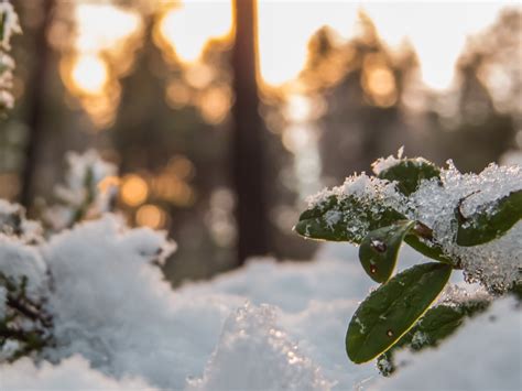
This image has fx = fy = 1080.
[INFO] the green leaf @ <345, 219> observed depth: 17.1 cm
